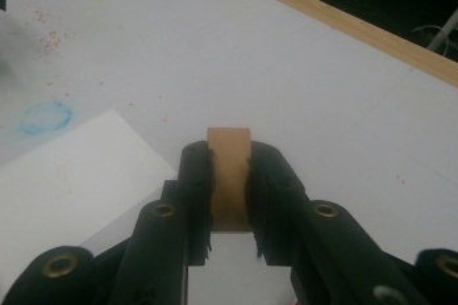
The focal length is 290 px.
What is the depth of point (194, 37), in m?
0.38
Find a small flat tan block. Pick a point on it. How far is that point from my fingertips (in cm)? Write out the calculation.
Where the fingertips would meet: pixel (227, 174), depth ≈ 11.2 cm
Small flat tan block: pixel (229, 174), depth ≈ 10.2 cm
Forward = object depth − fingertip depth = 10.2 − 11.2 = -1.0 cm
Right of the fingertips ≈ 0.0 cm
Down from the fingertips ≈ -0.1 cm
Total distance = √(forward² + right² + down²) = √((-1.0)² + 0.0² + (-0.1)²) = 1.0 cm
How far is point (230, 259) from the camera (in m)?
0.21
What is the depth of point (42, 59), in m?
0.34
